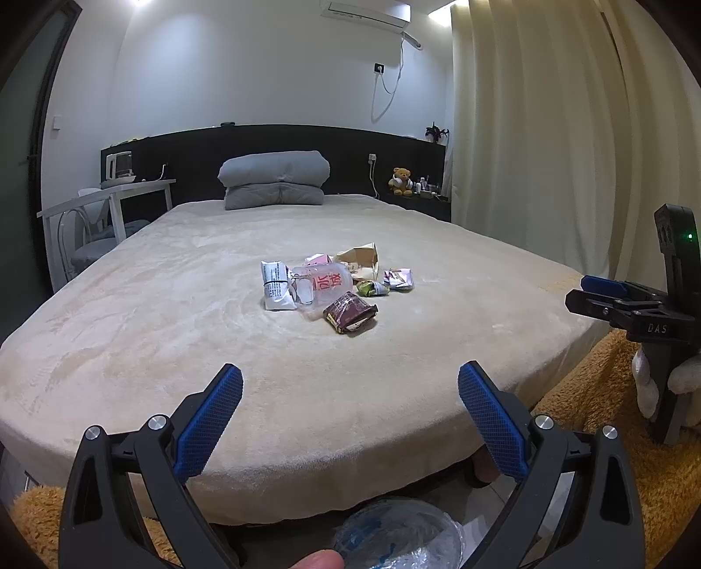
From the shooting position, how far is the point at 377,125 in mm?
2038

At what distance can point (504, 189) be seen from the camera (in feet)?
5.01

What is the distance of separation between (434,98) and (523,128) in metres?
1.26

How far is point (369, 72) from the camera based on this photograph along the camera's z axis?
5.857 feet

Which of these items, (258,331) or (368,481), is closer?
(368,481)

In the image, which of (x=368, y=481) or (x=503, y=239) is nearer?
(x=368, y=481)

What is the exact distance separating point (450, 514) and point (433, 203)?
220.5 centimetres

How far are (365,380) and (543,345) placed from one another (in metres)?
0.31

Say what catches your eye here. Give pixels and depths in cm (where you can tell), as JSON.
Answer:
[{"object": "clear plastic cup", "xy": [322, 285]}, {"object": "bed", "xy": [132, 307], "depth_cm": 33.8}, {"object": "crumpled brown paper bag", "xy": [362, 261], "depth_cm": 51.1}, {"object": "green-yellow wrapper", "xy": [373, 288], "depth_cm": 43.0}, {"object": "dark brown wrapper", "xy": [349, 313], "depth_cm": 34.3}, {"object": "white packet", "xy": [276, 285], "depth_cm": 39.4}]

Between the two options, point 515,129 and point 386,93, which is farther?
point 386,93

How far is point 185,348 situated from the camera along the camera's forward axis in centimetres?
27.4

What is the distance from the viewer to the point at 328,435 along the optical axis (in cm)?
23.2

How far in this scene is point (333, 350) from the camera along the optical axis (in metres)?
0.31

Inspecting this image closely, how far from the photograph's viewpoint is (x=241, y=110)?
1.60 meters

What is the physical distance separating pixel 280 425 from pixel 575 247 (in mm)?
1478

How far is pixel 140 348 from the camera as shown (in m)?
0.25

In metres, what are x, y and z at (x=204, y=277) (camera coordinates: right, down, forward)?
(-0.287, -0.028, 0.472)

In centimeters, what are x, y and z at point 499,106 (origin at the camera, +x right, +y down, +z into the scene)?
(104.5, -131.5, 136.5)
